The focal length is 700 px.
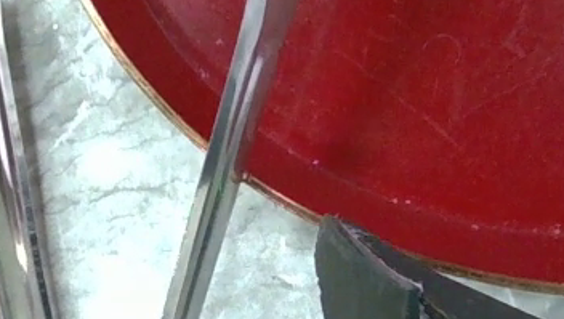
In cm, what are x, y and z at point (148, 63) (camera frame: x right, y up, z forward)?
(-3.8, 2.7, 19.5)

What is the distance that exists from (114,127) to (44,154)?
0.028 metres

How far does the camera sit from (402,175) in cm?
20.4

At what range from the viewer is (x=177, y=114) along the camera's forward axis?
0.622ft

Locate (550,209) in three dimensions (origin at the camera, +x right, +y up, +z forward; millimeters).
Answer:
(70, -13, 200)

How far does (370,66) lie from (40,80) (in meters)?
0.107

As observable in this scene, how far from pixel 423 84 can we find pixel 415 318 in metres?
0.113

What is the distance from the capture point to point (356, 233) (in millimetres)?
139

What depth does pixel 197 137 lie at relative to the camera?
18.9 cm

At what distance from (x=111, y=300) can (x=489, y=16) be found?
14.3cm

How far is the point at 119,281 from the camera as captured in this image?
225 millimetres

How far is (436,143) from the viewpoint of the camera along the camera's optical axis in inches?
7.98

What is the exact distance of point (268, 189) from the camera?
0.186m

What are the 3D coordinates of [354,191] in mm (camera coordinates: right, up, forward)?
(20, -9, 203)

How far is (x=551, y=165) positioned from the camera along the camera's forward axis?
0.199 metres

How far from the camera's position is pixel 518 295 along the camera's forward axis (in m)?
0.206

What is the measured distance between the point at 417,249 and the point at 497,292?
3.4 cm

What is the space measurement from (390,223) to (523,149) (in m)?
0.041
